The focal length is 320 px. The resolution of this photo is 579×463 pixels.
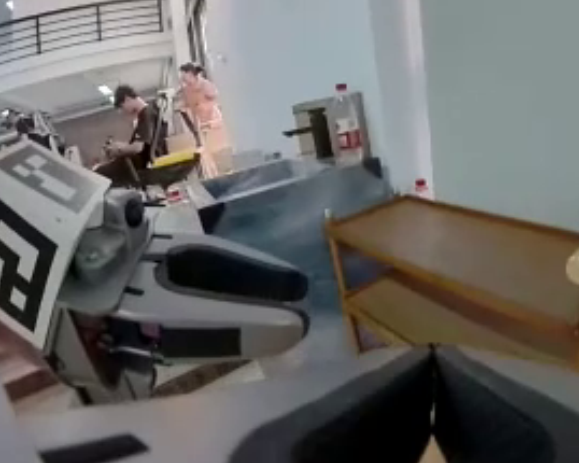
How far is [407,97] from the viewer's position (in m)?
0.93

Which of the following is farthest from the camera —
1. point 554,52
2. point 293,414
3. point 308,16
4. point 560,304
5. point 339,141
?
point 308,16

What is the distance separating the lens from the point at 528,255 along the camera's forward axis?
1.610 ft

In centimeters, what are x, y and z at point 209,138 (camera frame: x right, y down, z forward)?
(-81.5, -88.3, 334.2)

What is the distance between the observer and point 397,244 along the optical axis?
677 millimetres

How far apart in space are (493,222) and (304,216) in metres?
0.49

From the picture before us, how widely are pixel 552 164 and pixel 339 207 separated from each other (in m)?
0.61

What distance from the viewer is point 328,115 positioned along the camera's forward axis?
1.10 meters

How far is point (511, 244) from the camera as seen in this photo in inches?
21.59

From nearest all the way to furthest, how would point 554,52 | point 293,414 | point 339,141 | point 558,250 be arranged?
point 293,414 < point 558,250 < point 554,52 < point 339,141

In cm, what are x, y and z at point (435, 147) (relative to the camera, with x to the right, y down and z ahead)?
(48.9, -29.1, 102.1)

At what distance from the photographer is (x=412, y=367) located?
0.10 meters

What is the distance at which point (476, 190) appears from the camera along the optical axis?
0.92m

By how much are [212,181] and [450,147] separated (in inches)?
34.02

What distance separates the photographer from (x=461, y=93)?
0.84m

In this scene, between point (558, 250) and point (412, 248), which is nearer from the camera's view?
point (558, 250)

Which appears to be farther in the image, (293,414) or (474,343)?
(474,343)

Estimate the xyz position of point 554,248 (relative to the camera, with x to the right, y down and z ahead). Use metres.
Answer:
(0.490, 0.049, 0.482)

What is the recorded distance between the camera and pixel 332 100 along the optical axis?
1.15 m

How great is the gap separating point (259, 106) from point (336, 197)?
4.229 feet

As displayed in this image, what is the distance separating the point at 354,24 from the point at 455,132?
48.6 cm

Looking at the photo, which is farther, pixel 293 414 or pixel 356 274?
pixel 356 274

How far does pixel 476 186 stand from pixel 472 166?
6.7 centimetres
